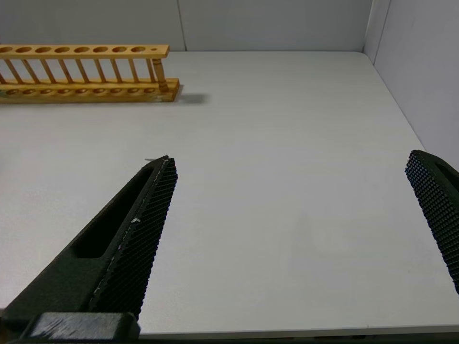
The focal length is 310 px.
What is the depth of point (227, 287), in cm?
26.4
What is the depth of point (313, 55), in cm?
77.2
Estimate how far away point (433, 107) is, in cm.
47.6
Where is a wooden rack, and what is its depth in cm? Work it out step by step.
Pixel: (72, 89)
Opposite edges: (69, 45), (69, 102)
Apparent span = 102 - 45 = 57 px
Physical span ≈ 9.2 cm
Depth = focal length · physical span / apparent span = 310 · 9.2 / 57 = 50.0 cm
